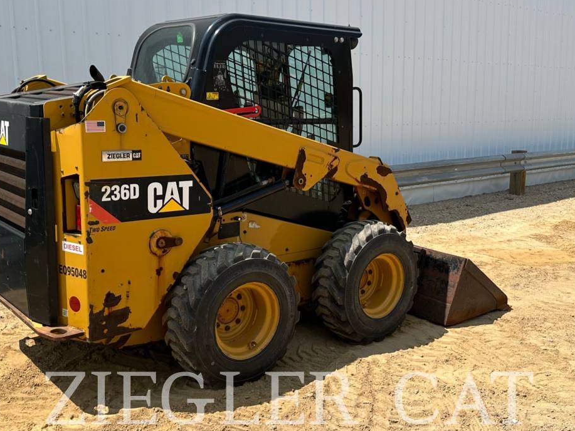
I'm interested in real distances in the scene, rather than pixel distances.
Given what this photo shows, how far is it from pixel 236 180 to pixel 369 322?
1.51 m

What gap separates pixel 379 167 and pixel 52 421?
314 cm

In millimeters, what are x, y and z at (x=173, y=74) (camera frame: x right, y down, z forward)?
(-838, -1036, 4995)

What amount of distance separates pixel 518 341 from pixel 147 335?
2.98m

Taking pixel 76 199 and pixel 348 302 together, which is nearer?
pixel 76 199

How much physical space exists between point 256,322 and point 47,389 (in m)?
1.44

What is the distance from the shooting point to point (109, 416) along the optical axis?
406 centimetres

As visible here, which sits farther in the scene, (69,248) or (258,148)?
(258,148)

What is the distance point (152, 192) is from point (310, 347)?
189cm

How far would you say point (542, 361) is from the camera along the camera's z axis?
506 centimetres

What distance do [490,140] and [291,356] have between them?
1012 cm

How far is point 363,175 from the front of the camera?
5488 mm

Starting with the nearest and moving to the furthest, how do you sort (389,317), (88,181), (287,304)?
(88,181) < (287,304) < (389,317)

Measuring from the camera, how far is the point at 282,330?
4593 millimetres

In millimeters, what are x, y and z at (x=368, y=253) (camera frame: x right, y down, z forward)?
(606, 285, 5133)

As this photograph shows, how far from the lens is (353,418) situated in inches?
162

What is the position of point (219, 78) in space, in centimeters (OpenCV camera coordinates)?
(-47, -94, 470)

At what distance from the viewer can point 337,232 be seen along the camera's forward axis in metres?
5.27

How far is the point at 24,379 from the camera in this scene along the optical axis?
4569mm

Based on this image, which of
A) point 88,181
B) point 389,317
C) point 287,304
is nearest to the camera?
point 88,181

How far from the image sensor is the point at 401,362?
496cm

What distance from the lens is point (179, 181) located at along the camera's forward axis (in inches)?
165

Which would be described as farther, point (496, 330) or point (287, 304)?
point (496, 330)
